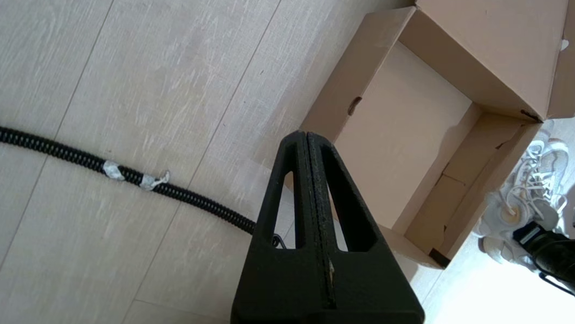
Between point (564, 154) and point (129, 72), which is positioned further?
point (564, 154)

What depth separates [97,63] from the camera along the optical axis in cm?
50.6

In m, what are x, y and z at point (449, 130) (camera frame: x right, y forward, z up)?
(0.319, 0.710, 0.063)

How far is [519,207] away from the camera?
0.68 metres

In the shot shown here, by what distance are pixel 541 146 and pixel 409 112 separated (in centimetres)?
28.5

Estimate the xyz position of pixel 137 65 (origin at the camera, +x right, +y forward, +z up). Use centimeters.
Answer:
(-22.9, 52.3, 14.6)

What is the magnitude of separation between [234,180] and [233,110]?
0.403ft

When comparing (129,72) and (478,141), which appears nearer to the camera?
(129,72)

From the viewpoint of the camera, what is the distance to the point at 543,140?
0.72 metres

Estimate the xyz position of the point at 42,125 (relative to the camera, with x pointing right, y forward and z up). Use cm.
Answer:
(-36.6, 50.7, 5.5)

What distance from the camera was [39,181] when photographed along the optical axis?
20.69 inches

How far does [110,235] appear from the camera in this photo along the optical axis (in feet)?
1.90

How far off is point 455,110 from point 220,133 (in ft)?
1.50

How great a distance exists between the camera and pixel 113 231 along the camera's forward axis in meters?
0.58

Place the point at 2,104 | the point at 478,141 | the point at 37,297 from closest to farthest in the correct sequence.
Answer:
1. the point at 2,104
2. the point at 37,297
3. the point at 478,141

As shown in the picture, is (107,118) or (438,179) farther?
(438,179)

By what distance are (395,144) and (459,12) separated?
25.0 centimetres

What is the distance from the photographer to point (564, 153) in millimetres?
752

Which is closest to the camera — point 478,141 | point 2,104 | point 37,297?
point 2,104

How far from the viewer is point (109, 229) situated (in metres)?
0.58

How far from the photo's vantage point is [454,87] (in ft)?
2.22

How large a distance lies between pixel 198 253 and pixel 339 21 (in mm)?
473

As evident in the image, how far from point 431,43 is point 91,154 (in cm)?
55.8
